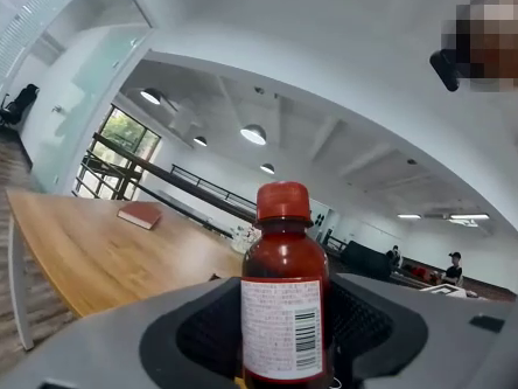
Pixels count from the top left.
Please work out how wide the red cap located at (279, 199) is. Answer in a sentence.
To grasp the red cap located at (279, 199), the gripper must open about 19 mm.
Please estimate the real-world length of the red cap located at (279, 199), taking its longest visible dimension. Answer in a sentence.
The longest side of the red cap located at (279, 199) is approximately 28 mm.
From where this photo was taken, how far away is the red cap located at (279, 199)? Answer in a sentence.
Measured from the camera, the red cap located at (279, 199) is 92 mm away.
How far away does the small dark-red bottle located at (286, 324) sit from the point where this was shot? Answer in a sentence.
Seen from the camera, the small dark-red bottle located at (286, 324) lies at a depth of 68 mm.
